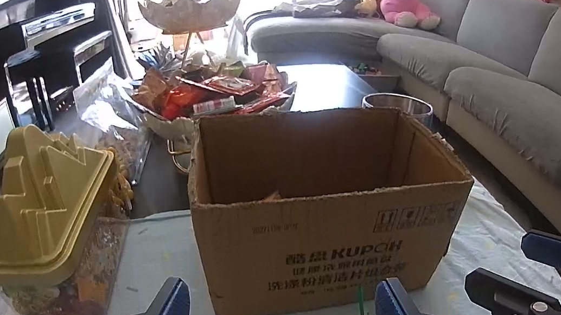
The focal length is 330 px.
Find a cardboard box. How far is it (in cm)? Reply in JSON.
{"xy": [332, 240], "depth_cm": 25.8}
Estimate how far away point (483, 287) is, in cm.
13.3
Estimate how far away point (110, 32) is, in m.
2.022
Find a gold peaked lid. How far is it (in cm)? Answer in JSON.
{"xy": [58, 181], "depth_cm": 27.6}
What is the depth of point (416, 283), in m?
0.331
